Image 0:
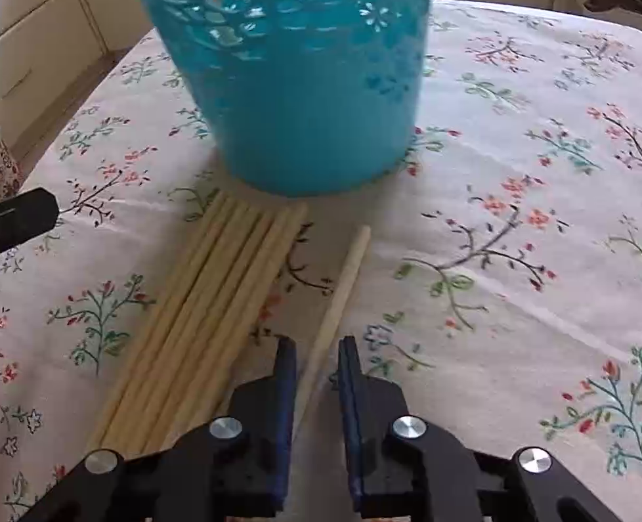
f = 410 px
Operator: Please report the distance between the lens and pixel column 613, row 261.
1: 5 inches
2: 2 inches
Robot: 1
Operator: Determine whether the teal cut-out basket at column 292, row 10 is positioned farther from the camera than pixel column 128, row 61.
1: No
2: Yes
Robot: 1
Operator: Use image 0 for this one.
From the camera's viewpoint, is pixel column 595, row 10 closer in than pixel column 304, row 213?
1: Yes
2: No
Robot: 2
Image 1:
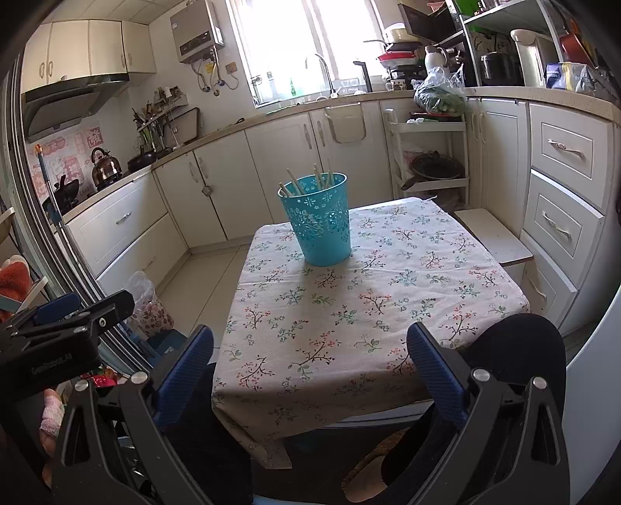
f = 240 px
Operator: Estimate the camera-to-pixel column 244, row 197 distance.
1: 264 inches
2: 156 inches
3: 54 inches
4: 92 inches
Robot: 3
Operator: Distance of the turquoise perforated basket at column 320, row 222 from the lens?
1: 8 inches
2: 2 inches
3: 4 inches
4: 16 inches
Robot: 4
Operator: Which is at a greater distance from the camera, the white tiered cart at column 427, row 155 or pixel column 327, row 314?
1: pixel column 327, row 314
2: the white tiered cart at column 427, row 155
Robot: 2
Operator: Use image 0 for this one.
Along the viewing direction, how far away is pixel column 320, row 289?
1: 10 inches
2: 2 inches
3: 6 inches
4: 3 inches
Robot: 3
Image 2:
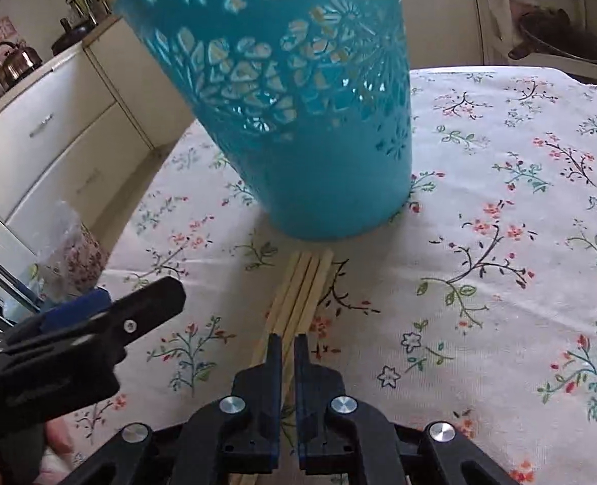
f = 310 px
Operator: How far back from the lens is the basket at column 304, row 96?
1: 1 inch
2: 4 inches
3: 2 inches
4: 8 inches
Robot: 2
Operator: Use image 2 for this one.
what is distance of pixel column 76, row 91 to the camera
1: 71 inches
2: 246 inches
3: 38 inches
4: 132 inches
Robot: 3
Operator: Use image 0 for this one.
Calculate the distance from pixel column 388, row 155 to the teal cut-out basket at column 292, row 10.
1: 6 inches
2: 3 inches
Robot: 2
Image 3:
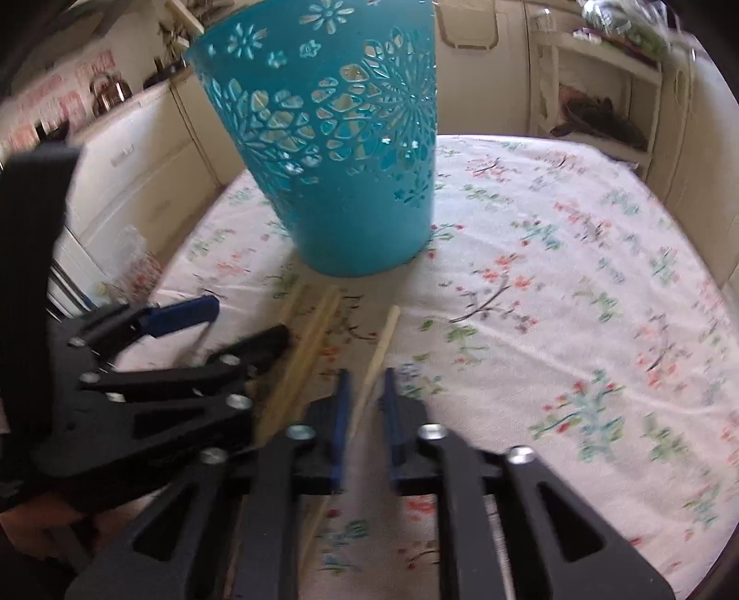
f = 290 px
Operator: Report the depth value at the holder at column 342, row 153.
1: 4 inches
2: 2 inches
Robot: 1
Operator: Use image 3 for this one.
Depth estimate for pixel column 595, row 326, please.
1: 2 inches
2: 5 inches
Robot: 2
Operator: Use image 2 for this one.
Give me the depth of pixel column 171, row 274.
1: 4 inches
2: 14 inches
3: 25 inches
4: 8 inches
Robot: 4
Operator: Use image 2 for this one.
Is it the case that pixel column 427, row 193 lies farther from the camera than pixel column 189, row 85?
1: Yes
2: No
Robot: 1
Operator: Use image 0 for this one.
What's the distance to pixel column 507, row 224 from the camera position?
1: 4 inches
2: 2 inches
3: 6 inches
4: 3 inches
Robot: 3
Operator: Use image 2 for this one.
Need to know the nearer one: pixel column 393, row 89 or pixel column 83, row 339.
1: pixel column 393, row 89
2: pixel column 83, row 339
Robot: 2
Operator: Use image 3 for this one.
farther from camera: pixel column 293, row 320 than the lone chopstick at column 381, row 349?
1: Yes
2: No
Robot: 1
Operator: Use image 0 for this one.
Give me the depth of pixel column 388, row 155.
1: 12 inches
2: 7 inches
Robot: 2
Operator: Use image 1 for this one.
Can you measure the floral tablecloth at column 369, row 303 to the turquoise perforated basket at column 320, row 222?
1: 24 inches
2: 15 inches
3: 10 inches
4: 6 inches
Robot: 4
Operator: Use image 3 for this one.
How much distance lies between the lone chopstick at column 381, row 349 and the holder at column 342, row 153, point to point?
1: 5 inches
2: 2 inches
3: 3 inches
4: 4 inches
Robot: 4
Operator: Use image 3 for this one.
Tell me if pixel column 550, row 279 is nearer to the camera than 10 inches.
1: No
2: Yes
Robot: 2
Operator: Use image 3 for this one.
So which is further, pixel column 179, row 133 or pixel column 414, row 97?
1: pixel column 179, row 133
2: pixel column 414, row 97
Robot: 1
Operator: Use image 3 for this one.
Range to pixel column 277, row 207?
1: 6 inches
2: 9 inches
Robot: 1
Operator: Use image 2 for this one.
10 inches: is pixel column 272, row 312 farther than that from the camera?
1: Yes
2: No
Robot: 2
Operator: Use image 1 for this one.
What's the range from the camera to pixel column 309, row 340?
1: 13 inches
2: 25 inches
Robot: 1
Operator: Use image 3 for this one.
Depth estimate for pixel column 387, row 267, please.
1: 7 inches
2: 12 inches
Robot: 1
